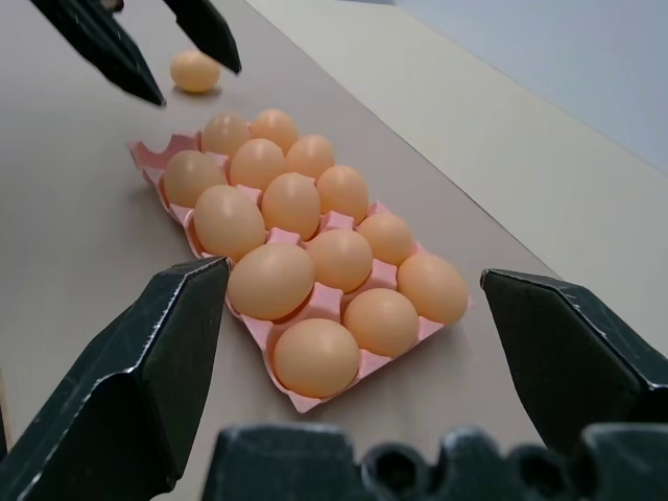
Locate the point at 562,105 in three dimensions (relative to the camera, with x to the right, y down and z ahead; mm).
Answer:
(367, -225, 641)

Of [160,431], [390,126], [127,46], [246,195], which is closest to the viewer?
[160,431]

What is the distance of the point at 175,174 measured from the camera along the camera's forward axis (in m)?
0.261

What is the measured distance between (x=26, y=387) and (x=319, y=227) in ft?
0.596

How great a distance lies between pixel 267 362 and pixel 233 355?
3.7cm

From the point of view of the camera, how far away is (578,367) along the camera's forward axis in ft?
0.219

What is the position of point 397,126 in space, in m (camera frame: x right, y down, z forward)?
(0.081, -0.144, 0.485)

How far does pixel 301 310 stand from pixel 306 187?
90mm

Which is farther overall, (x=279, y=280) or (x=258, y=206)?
(x=258, y=206)

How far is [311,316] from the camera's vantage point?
22.1 cm

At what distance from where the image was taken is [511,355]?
0.089 m

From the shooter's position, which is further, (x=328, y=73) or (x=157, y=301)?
(x=328, y=73)

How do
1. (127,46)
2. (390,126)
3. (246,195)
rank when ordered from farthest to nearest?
(390,126) → (246,195) → (127,46)

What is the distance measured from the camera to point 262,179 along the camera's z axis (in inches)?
11.22

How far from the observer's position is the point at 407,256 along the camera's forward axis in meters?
0.269

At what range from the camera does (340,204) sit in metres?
0.288

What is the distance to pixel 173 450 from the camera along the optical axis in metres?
0.064

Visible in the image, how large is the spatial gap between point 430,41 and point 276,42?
1.211ft

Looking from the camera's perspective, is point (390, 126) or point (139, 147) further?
point (390, 126)

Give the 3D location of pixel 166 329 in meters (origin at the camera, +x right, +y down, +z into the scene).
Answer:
(-0.025, 0.012, 0.063)

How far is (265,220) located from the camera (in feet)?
0.879

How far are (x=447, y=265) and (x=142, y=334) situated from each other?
22.0cm
